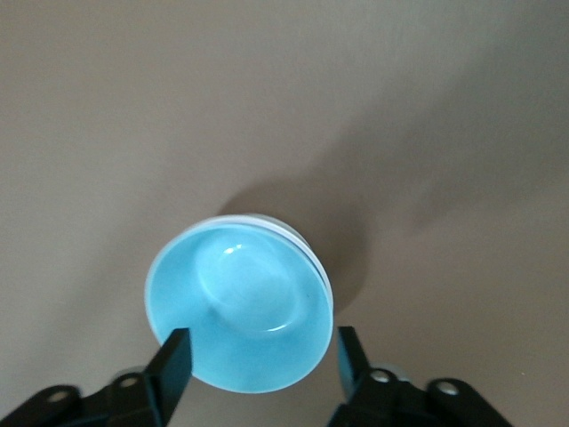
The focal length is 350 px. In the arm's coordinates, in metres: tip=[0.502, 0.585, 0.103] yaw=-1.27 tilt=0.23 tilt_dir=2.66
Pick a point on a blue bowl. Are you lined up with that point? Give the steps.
Blue bowl: pixel (240, 279)
Going straight down, the gripper lands at: (287, 274)
Gap right in the image ≈ -0.032 m
Gap up in the image ≈ -0.007 m
Image right, in the arm's axes = (cos(yaw), sin(yaw)) = (cos(-1.27), sin(-1.27)) = (0.296, -0.955)
Image up, in the arm's axes = (-sin(yaw), cos(yaw)) = (0.955, 0.296)
Move = gap right × image right + gap up × image up = -0.032 × (0.296, -0.955) + (-0.007) × (0.955, 0.296) = (-0.016, 0.028) m
Goal = tip + move = (0.502, 0.585) + (-0.016, 0.028) = (0.486, 0.613) m
Length of the move = √((-0.016)² + 0.028²) = 0.032 m
Lined up (within 0.02 m)? 0.032 ≥ 0.02, so no
